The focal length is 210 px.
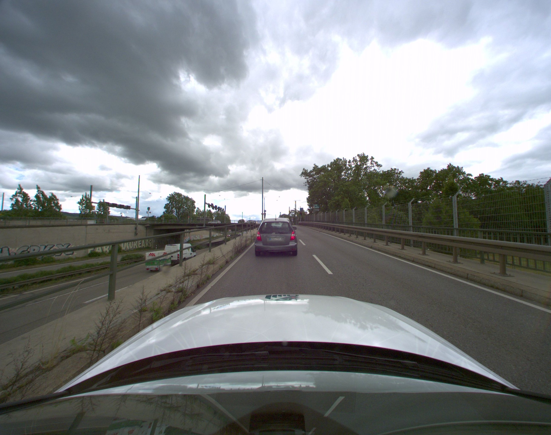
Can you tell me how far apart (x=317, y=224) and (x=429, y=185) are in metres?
46.6

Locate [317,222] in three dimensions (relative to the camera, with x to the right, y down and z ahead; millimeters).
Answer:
(5873, 885, 31870)

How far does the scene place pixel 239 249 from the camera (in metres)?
8.89

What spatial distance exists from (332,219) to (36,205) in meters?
61.9

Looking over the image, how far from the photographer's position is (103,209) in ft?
175

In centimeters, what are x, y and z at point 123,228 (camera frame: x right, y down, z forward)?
(-3466, 275, 4590)

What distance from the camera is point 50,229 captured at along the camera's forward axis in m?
31.0

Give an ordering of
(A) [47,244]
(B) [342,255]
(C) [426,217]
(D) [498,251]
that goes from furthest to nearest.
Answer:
(A) [47,244], (C) [426,217], (B) [342,255], (D) [498,251]

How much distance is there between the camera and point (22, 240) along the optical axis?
27.6 meters

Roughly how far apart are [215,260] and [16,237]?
1518 inches

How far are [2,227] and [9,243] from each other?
213 centimetres

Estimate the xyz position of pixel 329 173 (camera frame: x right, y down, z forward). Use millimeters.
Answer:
(8738, -7339, 36071)

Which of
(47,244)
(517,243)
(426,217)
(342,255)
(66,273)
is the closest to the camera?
(517,243)

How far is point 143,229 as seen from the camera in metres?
52.7

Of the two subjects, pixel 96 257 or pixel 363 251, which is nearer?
pixel 363 251

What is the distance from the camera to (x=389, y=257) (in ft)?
26.1

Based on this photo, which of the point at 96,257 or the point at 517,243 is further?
the point at 96,257

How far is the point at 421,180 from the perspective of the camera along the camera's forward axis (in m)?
62.8

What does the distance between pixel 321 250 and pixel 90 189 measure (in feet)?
238

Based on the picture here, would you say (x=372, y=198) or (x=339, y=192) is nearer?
(x=339, y=192)

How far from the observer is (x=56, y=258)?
31.6m

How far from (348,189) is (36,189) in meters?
65.1

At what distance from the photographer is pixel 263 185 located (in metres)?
51.7
